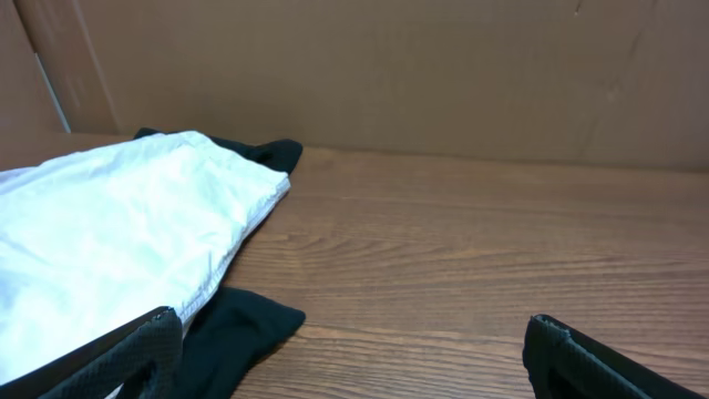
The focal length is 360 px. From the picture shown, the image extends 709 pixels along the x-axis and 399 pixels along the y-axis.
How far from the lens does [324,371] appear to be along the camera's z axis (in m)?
0.264

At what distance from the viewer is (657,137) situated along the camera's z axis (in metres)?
0.587

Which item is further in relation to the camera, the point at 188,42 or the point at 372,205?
the point at 188,42

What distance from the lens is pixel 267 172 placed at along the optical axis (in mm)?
463

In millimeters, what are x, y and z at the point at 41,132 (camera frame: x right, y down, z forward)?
(-532, -116, 602)

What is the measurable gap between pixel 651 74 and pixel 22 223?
78.5 centimetres

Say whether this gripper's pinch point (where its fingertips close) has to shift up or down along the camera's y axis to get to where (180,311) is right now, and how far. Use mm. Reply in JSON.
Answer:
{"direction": "down", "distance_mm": 43}

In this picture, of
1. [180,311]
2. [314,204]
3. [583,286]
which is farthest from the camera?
[314,204]

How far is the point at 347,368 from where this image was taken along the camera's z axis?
0.874 ft

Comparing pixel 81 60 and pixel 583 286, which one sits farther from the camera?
pixel 81 60

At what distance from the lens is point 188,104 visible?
59.4 cm

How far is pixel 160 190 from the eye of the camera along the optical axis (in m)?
0.375

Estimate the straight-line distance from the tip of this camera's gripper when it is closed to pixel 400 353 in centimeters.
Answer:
20.8

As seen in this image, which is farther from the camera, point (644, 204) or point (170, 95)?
point (170, 95)

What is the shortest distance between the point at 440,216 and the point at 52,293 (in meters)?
0.383

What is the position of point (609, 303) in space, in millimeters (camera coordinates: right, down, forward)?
(243, 98, 340)

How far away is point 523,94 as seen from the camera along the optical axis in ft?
1.813

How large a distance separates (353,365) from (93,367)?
0.754 feet

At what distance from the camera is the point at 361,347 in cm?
28.3

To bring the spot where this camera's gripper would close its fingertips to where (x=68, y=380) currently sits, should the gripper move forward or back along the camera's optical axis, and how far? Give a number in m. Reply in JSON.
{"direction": "back", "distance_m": 0.036}

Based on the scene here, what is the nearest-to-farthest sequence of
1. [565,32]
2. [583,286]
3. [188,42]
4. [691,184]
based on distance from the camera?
[583,286], [565,32], [188,42], [691,184]

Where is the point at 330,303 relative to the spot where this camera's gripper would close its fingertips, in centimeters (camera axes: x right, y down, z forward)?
(-2.1, 5.8, 22.6)

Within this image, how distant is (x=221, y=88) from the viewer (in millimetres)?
574

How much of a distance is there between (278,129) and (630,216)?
1.768 ft

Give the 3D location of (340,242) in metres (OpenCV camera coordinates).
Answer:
(-0.017, 0.046, 0.397)

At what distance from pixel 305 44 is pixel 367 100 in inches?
4.88

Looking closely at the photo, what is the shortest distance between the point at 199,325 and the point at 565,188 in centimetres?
52.5
